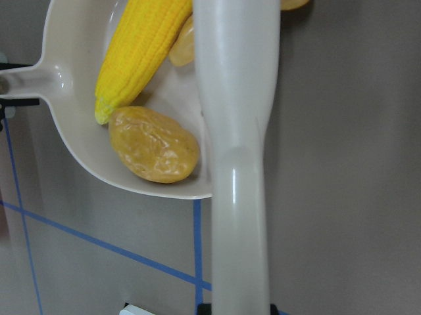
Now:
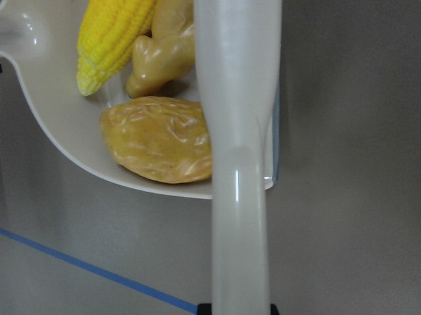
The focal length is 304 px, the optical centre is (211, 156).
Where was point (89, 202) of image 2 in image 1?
[104, 194]
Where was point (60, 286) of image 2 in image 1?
[85, 260]
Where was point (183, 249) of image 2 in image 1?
[171, 228]
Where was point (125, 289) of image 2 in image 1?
[132, 261]
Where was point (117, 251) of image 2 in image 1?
[125, 231]
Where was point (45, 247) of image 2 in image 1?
[74, 230]
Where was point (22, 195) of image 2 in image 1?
[55, 189]
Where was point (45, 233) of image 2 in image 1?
[73, 219]
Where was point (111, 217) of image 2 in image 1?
[120, 205]
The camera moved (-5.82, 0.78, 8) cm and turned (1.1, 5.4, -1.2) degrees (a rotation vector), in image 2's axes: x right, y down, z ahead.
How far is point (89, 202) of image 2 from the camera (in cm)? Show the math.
In image 1: (104, 194)
Lens distortion: small
With the camera's turn undone = (104, 194) rotated by (-1.1, -5.4, 1.2) degrees = (69, 199)
Shift in x = 69 - 89 = -20 px
Pixels from centre = 69 - 211 = -142 px
Depth = (focal length * move right - pixels from centre * move ahead) / shift = (304 * (-5.82) - (-142) * 8) / (-20) = (-1769.28 - (-1136)) / (-20) = -633.28 / (-20) = 31.7 cm
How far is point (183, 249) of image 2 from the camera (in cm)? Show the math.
In image 1: (171, 228)
Lens distortion: small
With the camera's turn undone = (171, 228) rotated by (-1.1, -5.4, 1.2) degrees = (140, 234)
Shift in x = 140 - 183 = -43 px
Pixels from centre = 140 - 211 = -71 px
Depth = (focal length * move right - pixels from centre * move ahead) / shift = (304 * (-5.82) - (-71) * 8) / (-43) = (-1769.28 - (-568)) / (-43) = -1201.28 / (-43) = 27.9 cm
